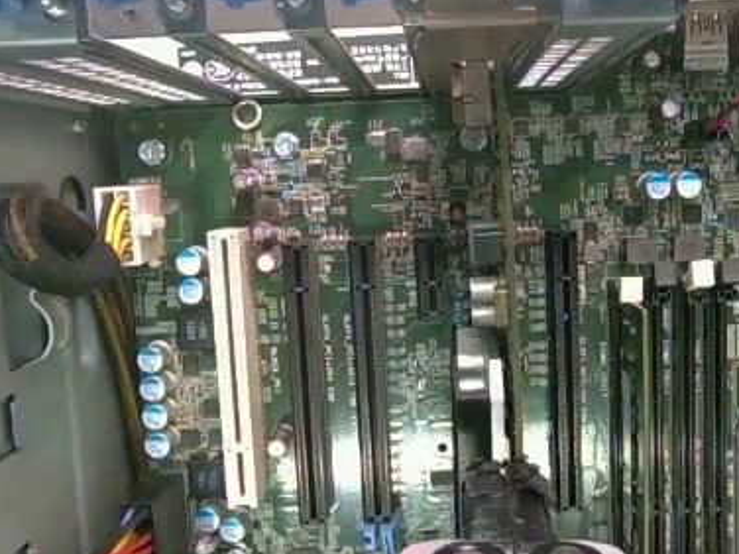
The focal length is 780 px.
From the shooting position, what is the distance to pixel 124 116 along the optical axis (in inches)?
9.74

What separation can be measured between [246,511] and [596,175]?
156mm

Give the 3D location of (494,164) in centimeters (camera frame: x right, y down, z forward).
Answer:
(3.8, -3.5, 23.4)

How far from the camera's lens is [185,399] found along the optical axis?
25.6cm

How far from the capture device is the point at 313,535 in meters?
0.258

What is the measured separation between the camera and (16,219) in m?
0.192

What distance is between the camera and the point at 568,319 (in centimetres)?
23.8

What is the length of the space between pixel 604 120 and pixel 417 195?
63 mm

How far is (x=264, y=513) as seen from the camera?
25.8cm

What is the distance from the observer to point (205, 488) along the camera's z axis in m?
0.256

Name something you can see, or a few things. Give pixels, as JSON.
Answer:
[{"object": "gpu", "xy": [484, 386]}]

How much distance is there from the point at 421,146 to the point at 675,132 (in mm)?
80

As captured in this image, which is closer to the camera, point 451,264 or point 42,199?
point 42,199

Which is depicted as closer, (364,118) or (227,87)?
(227,87)

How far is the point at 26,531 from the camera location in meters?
0.207

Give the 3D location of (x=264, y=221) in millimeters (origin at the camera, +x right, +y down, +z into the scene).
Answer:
(-32, -17, 244)

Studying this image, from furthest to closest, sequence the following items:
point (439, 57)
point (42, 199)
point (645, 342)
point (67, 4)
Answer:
point (645, 342) > point (42, 199) > point (439, 57) > point (67, 4)

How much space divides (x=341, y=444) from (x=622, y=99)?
14.1cm
